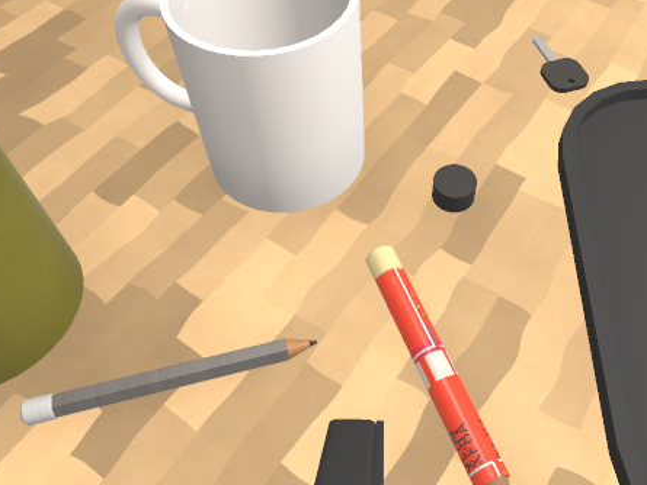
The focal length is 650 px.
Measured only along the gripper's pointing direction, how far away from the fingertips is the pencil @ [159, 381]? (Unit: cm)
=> Approximately 11.5cm
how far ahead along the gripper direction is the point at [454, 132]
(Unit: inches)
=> Approximately 9.6in
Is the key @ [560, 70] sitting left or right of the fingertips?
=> Right
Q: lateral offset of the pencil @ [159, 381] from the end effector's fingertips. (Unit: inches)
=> 4.5in left
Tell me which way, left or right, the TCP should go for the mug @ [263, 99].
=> Left
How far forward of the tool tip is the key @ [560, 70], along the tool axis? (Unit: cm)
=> Approximately 28.3cm
